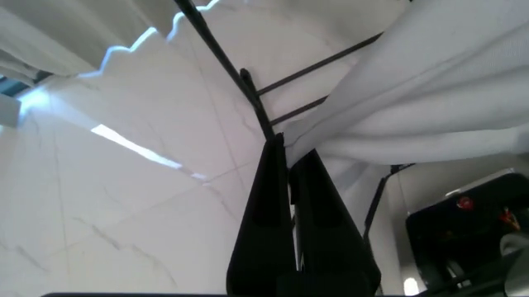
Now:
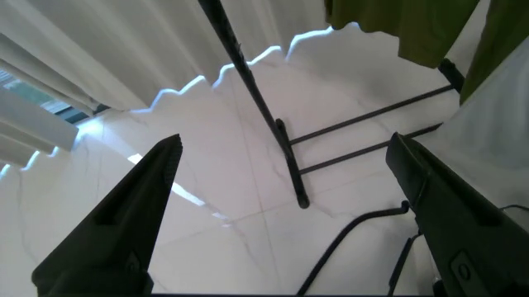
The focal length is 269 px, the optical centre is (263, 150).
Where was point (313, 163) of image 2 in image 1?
[284, 113]
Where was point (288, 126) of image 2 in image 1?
[254, 76]
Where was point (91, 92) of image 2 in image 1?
[24, 58]
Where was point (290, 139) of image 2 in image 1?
[257, 89]
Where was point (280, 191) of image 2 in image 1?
[252, 145]
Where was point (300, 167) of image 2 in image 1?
[270, 118]
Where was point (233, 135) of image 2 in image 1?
[197, 91]
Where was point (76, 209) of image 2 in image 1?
[38, 189]
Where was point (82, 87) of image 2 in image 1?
[10, 52]
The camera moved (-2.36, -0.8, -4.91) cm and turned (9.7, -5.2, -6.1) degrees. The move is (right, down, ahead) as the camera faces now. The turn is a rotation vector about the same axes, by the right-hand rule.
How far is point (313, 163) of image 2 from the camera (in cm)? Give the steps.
Same point in image 1: (284, 113)
Lens distortion: small
With the camera's turn undone = (284, 113) rotated by (-9.7, 5.2, 6.1) degrees = (310, 162)
Parallax in x = 310 - 313 = -3 px, too small to triangulate
Depth by eye ≈ 110.1 cm
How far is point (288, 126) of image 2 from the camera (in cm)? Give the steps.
Same point in image 1: (254, 76)
Lens distortion: small
With the camera's turn undone = (254, 76) rotated by (-9.7, 5.2, 6.1) degrees = (284, 124)
Parallax in x = 284 - 288 = -4 px, too small to triangulate
Depth by eye ≈ 121.9 cm
